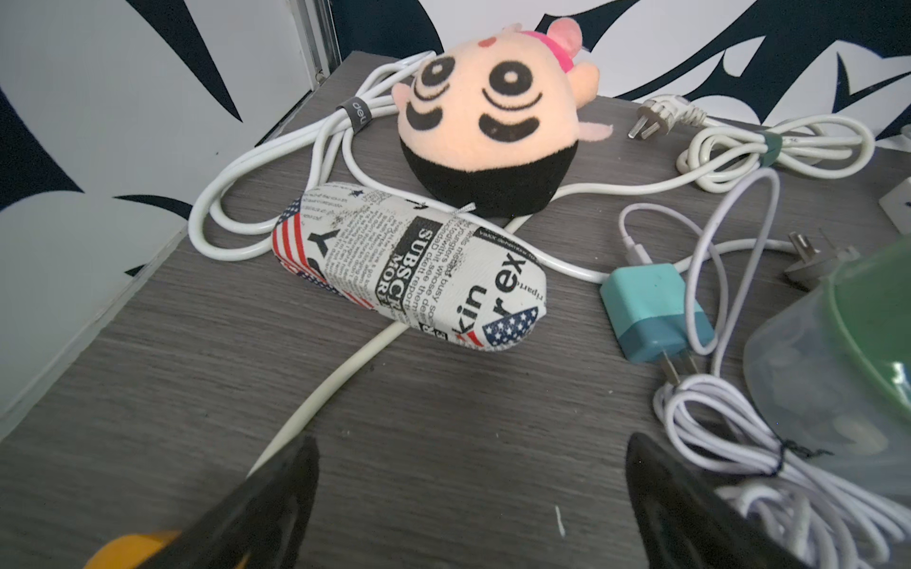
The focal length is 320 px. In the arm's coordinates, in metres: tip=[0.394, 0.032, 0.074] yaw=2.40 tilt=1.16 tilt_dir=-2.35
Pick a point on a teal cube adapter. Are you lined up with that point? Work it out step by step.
Teal cube adapter: at (651, 315)
Going straight down, the gripper lands at: (453, 484)
Gap right in the picture ≈ 0.100 m
Gap up in the picture ≈ 0.069 m
Picture right, in the arm's axes = (cos(yaw), sin(yaw)) = (cos(2.40), sin(2.40)) = (-0.737, 0.675)
Picture up, in the arm's axes = (-sin(yaw), cos(yaw)) = (-0.675, -0.737)
Move = gap right * picture right + gap up * picture up = 0.100 * (-0.737, 0.675) + 0.069 * (-0.675, -0.737) = (-0.120, 0.017) m
New position = tip + move = (0.394, 0.032) + (-0.120, 0.017) = (0.274, 0.049) m
Distance to move = sqrt((-0.120)^2 + 0.017^2) = 0.121 m
Lined up (within 0.02 m)? 0.121 >= 0.02, so no
